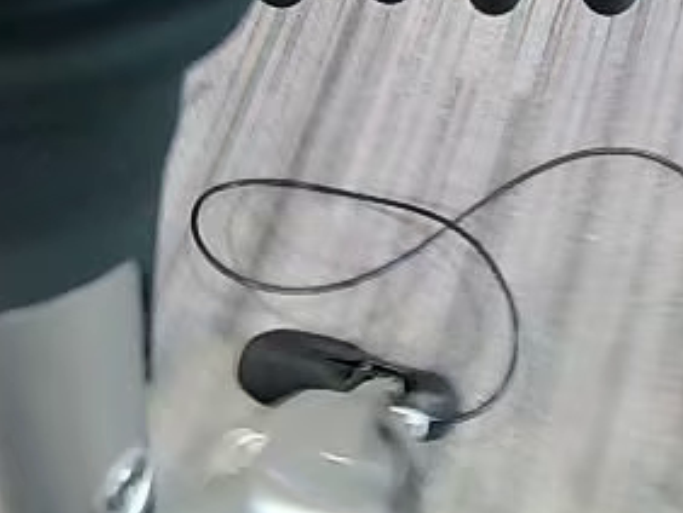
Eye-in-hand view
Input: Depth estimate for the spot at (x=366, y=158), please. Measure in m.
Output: 0.655
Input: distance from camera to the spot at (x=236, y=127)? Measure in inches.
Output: 26.5
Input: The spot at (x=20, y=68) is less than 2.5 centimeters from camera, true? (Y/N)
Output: N.
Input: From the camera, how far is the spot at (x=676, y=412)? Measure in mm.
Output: 590
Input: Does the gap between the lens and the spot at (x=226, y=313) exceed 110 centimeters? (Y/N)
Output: N.
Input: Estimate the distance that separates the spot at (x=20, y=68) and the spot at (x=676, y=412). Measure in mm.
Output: 625
